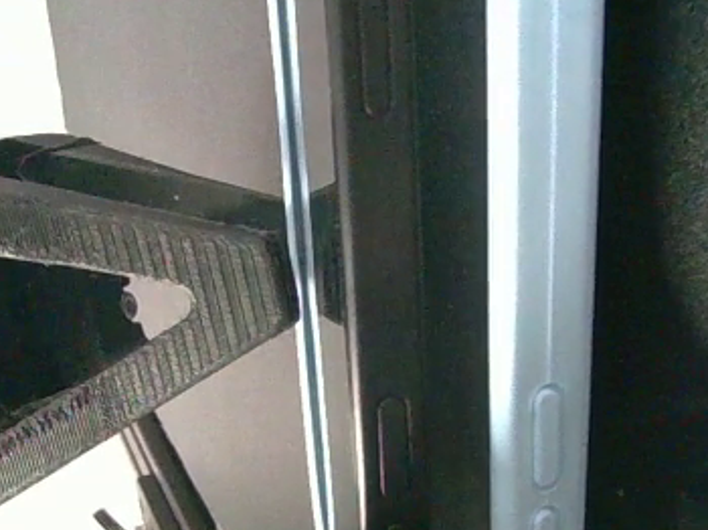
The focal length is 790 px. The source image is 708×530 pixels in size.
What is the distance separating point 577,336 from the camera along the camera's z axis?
3.31 inches

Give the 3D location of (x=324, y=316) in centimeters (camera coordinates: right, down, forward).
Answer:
(-0.5, 0.9, 13.2)

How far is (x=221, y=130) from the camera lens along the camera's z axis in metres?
0.213

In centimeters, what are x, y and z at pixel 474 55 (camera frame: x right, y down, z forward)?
(1.4, -2.4, 9.4)

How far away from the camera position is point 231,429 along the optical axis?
0.267 meters

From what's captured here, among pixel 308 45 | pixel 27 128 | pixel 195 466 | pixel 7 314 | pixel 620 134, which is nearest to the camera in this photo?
pixel 620 134

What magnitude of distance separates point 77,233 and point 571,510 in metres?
0.084

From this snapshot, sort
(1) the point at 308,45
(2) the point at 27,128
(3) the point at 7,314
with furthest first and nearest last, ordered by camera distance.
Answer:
(2) the point at 27,128, (3) the point at 7,314, (1) the point at 308,45

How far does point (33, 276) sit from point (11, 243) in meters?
0.030

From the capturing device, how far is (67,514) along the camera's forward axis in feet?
2.204

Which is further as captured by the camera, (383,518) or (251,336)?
(251,336)

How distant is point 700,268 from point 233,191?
3.88 inches

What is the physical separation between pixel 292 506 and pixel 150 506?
22.3 centimetres

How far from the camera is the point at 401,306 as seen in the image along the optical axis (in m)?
0.084

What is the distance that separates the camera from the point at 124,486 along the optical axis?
2.161 feet

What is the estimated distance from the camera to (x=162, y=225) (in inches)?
4.91

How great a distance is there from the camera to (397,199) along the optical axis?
0.083 meters

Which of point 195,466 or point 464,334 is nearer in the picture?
point 464,334

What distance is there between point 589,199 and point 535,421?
0.080 feet

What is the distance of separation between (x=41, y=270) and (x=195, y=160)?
9.6 cm

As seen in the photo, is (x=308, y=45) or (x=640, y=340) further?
(x=308, y=45)

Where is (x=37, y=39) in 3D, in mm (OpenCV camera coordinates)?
(-213, -152, 546)

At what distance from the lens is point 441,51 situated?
96mm
